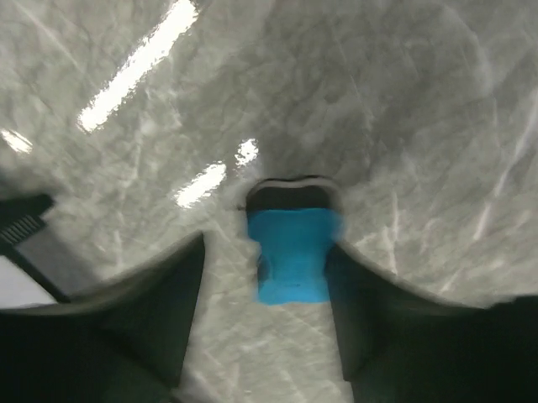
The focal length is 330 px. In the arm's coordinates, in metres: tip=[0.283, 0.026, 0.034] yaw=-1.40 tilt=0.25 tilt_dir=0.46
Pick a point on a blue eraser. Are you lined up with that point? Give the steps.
Blue eraser: pixel (296, 239)
Spot straight below the gripper: (269, 206)
Error right in the image ≈ 0.014 m
Error up in the image ≈ 0.011 m, after correcting for the viewing angle (in raw pixels, the point is below the landing spot)
Image right, in the arm's axes = (cos(yaw), sin(yaw)) = (cos(-1.40), sin(-1.40)) = (0.170, -0.985)
Image up, in the arm's axes = (-sin(yaw), cos(yaw)) = (0.985, 0.170)
Move = error right × image right + error up × image up = 0.014 × (0.170, -0.985) + 0.011 × (0.985, 0.170) = (0.013, -0.012) m
Goal = tip + move = (0.283, 0.026) + (0.013, -0.012) = (0.296, 0.014) m
Length of the move = √(0.013² + (-0.012)²) = 0.018 m
Lined up (within 0.02 m)? 0.018 < 0.02, so yes
